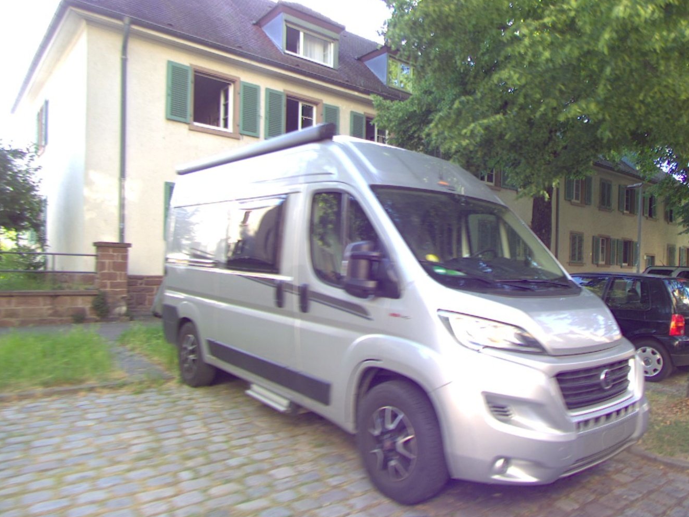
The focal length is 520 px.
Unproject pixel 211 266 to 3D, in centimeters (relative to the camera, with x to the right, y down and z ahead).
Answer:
(-137, 8, 549)

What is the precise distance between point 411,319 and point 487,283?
23.5 inches

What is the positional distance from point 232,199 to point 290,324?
159cm

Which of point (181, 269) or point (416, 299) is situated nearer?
point (416, 299)

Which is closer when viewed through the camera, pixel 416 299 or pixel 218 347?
pixel 416 299

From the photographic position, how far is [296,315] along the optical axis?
13.6 feet

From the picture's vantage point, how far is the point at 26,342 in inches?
262

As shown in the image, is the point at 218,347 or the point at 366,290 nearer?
the point at 366,290

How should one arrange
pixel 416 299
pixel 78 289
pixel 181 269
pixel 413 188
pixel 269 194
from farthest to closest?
1. pixel 78 289
2. pixel 181 269
3. pixel 269 194
4. pixel 413 188
5. pixel 416 299

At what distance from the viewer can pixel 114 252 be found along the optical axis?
35.2 feet

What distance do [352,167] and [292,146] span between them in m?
0.90

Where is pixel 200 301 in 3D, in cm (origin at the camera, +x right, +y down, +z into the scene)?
(-155, 45, 570)

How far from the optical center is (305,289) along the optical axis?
3975 mm

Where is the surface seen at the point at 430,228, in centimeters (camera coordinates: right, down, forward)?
(86, -29, 512)

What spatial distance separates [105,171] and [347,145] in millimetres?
9749

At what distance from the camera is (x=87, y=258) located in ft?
38.9

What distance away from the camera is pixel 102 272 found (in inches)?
418

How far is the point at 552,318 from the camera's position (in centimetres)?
301

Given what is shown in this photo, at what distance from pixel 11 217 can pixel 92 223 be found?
2.13 meters

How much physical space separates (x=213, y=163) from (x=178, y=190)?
0.83 metres

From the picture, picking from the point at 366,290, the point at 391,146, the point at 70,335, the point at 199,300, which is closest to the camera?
the point at 366,290

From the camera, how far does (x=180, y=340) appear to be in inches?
243

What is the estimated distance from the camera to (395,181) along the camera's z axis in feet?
12.2
